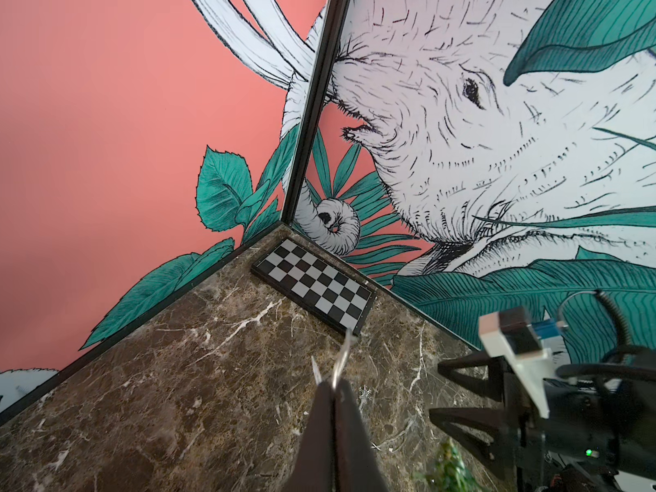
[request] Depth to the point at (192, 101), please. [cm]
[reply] Approximately 41.9 centimetres.
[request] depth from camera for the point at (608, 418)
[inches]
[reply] Around 9.5 inches.
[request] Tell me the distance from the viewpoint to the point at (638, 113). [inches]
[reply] 16.5 inches.
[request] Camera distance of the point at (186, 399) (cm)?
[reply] Approximately 45.0 centimetres.
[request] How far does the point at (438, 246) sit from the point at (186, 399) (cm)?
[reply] My estimate is 60.1 centimetres.
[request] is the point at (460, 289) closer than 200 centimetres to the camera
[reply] Yes.
